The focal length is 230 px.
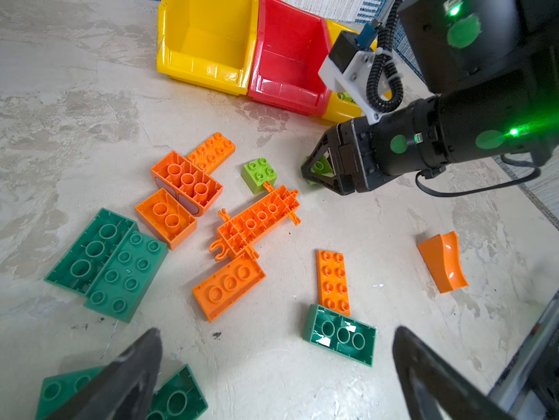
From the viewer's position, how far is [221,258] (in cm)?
22.7

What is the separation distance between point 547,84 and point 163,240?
0.976 ft

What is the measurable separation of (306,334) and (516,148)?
0.692 ft

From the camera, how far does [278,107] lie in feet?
1.23

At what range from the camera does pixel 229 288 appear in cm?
22.4

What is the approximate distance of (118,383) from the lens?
6.9 centimetres

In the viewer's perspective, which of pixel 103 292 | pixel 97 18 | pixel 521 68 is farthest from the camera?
pixel 97 18

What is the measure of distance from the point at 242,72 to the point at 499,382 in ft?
1.56

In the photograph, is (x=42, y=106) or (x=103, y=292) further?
(x=42, y=106)

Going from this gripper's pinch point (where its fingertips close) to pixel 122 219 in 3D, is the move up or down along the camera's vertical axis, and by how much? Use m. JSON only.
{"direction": "up", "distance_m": 0.040}

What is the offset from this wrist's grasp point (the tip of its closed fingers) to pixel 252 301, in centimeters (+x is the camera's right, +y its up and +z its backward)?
(-2.5, -3.6, -13.9)

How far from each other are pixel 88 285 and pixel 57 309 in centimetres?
2.9

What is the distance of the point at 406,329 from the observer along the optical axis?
91 mm

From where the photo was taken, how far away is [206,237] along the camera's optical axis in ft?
0.81

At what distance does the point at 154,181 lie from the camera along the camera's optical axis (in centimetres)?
25.8

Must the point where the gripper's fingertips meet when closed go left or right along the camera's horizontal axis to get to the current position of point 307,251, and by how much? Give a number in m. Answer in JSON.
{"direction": "right", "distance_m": 0.034}

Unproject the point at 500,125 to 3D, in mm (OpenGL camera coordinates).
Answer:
(147, 53, -156)

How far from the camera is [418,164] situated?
20.7cm

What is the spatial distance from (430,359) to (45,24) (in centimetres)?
52.0

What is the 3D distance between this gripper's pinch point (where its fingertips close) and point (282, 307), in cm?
15.2

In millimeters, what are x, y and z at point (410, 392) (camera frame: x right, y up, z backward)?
(47, -61, -87)

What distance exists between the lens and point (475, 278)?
0.34 m

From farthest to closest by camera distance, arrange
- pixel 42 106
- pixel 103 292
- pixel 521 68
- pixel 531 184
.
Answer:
pixel 531 184 > pixel 42 106 > pixel 103 292 > pixel 521 68

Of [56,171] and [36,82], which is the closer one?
[56,171]

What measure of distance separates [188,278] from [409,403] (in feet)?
0.63

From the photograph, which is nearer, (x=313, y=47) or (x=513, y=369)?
(x=513, y=369)

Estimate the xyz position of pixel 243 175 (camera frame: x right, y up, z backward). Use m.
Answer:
(-0.046, 0.041, -0.291)
